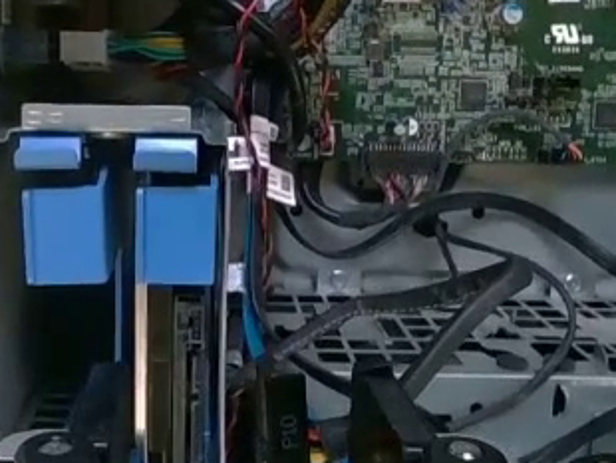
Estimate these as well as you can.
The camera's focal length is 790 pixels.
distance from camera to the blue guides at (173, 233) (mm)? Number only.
203

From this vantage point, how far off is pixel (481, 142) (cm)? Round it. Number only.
35

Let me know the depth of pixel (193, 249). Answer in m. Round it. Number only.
0.20

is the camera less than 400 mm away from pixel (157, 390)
yes

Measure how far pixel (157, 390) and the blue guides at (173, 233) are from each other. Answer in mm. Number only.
46

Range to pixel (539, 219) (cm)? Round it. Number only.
37

